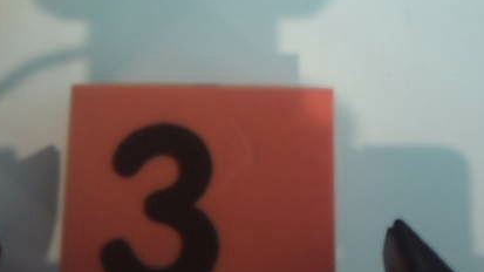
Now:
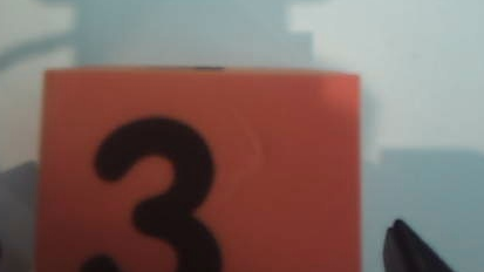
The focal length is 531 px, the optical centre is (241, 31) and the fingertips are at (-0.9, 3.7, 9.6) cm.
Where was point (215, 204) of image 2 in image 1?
[213, 196]
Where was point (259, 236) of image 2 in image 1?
[250, 223]
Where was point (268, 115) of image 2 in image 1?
[258, 122]
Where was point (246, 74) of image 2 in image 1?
[239, 87]
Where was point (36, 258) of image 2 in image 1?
[63, 241]
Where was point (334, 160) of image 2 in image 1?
[312, 158]
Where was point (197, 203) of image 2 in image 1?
[198, 196]
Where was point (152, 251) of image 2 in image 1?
[161, 235]
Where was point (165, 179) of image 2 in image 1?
[171, 176]
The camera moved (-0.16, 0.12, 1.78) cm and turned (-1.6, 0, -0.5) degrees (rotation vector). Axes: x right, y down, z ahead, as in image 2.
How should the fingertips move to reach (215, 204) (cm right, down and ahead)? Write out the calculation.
Match in image 1: (213, 196)
Lens distortion: small
With the camera's turn undone = (213, 196) rotated by (1.6, 0, 0.5) degrees = (212, 180)
Parallax in y = 180 - 204 = -24 px
Pixels from centre = 180 - 31 = 149 px
Depth = (focal length · move down - pixels from centre · move ahead) / parallax = (531 · 0.12 - 149 · 1.78) / (-24) = (63.72 - 265.22) / (-24) = -201.5 / (-24) = 8.4 cm
Right of the camera = (x - centre x) · depth / focal length = (215 - 241) · 8.4 / 531 = -0.4 cm
Down from the camera = (y - centre y) · depth / focal length = (204 - 31) · 8.4 / 531 = 2.7 cm
Offset = (right, down, depth) - fingertips = (-0.4, 2.7, 8.4) - (-0.9, 3.7, 9.6) = (0.5, -1.0, -1.2) cm
Is that point where the fingertips would close? maybe
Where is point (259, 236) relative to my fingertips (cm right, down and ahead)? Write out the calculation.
Match in image 1: (250, 223)
Lens distortion: small
With the camera's turn undone = (250, 223) rotated by (1.6, 0, 0.5) degrees = (248, 206)
Parallax in y = 206 - 236 = -30 px
Pixels from centre = 206 - 31 = 175 px
Depth = (focal length · move down - pixels from centre · move ahead) / parallax = (531 · 0.12 - 175 · 1.78) / (-30) = (63.72 - 311.5) / (-30) = -247.78 / (-30) = 8.3 cm
Right of the camera = (x - centre x) · depth / focal length = (259 - 241) · 8.3 / 531 = 0.3 cm
Down from the camera = (y - centre y) · depth / focal length = (236 - 31) · 8.3 / 531 = 3.2 cm
Offset = (right, down, depth) - fingertips = (0.3, 3.2, 8.3) - (-0.9, 3.7, 9.6) = (1.2, -0.5, -1.3) cm
Is that point where the fingertips would close? maybe
